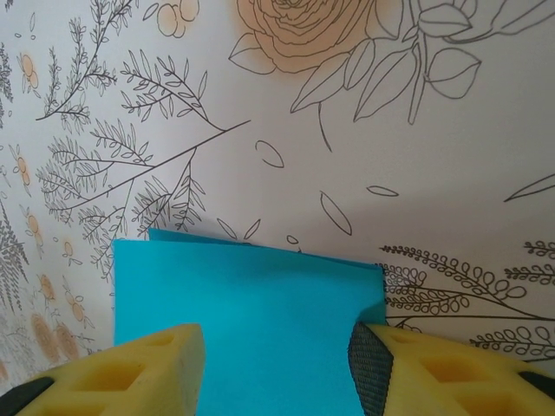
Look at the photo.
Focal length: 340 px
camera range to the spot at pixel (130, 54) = 118 millimeters
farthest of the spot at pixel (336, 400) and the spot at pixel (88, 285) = The spot at pixel (88, 285)
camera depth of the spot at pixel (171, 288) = 122 millimeters
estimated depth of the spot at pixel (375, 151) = 77 millimeters
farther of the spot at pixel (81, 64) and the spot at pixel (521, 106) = The spot at pixel (81, 64)
